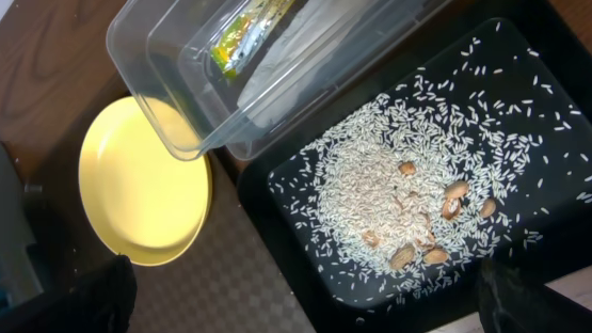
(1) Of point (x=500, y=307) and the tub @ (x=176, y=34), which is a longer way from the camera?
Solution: tub @ (x=176, y=34)
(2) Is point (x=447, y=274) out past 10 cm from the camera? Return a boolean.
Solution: True
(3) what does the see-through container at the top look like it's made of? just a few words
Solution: clear plastic
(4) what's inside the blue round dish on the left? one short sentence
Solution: the round dish on the left is yellow, not blue, and it looks empty.
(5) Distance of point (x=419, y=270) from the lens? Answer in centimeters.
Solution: 29.3
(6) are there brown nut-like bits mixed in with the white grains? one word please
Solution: yes
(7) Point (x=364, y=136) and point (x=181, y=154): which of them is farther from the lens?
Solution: point (x=364, y=136)
